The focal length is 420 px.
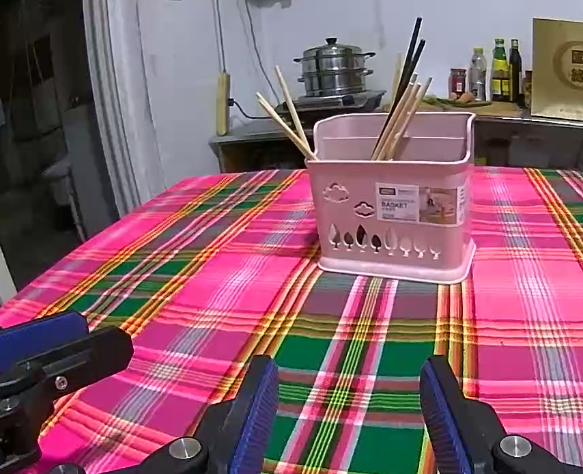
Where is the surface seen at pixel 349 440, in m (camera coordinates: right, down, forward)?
(0.030, 0.115, 0.217)

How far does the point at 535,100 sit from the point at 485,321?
1098mm

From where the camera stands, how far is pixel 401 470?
19.0cm

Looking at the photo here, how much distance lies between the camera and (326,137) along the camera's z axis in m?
0.415

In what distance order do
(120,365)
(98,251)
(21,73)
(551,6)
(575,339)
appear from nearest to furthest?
(120,365), (575,339), (98,251), (551,6), (21,73)

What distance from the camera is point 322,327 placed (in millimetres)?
323

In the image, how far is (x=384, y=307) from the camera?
0.336 m

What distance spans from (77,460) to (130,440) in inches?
1.66

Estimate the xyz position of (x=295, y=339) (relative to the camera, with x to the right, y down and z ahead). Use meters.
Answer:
(0.002, 0.078, 0.316)

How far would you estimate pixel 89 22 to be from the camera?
3.995 feet

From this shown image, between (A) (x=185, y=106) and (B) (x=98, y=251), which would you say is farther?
(A) (x=185, y=106)

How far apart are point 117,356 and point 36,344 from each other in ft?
0.165

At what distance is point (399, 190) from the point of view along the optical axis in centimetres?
34.5

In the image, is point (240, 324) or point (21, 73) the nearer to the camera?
point (240, 324)

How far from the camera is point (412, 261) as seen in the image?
14.44 inches

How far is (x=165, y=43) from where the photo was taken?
1283 millimetres

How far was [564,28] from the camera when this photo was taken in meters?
0.918

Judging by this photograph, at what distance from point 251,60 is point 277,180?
1152mm

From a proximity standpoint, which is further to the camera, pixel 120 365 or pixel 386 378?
pixel 386 378

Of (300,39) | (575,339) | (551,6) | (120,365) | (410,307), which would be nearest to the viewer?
(120,365)

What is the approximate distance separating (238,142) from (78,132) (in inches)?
36.23

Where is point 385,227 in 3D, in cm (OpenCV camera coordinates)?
(8.3, -0.8, 36.7)

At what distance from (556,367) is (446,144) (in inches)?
8.38
